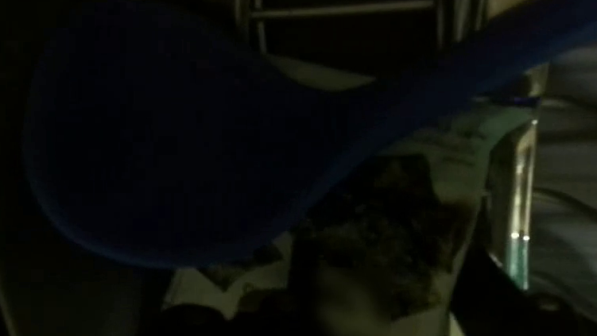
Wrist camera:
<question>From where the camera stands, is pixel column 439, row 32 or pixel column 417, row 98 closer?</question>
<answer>Pixel column 417, row 98</answer>
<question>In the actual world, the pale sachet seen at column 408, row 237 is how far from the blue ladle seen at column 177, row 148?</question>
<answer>0.06 m</answer>
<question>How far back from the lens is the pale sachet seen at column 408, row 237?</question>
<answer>0.15 m</answer>
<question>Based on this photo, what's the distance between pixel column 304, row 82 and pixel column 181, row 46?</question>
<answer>0.04 m</answer>
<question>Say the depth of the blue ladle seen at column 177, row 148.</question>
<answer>0.15 m</answer>
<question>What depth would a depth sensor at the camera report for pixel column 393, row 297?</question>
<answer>0.15 m</answer>
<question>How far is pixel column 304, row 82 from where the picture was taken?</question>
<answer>0.18 m</answer>
